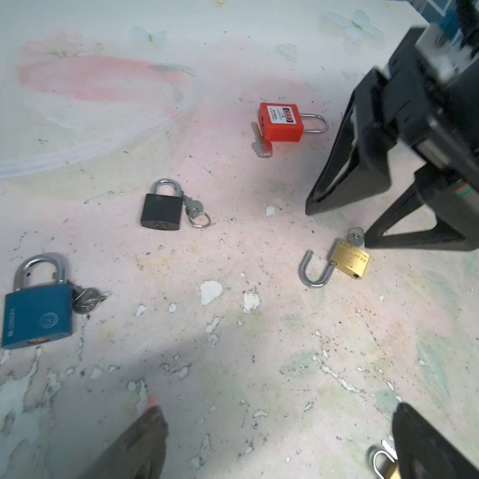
> If the aim is to nudge the blue padlock near (37, 308) so it ends up nearer the black padlock near (163, 208), should the gripper contact the blue padlock near (37, 308) on its left or right side from the camera's perspective?
left
> If this photo were rotated 180 degrees, which side would the black padlock near (163, 208) be on, right or left?
right
> If the gripper visits the blue padlock near (37, 308) and then comes home, is the outward part of the trip rightward as seen from the wrist camera?
no
> If they were exactly equal in size, which would fill less of the frame: the blue padlock near (37, 308) or the red safety padlock near (282, 127)?
the red safety padlock
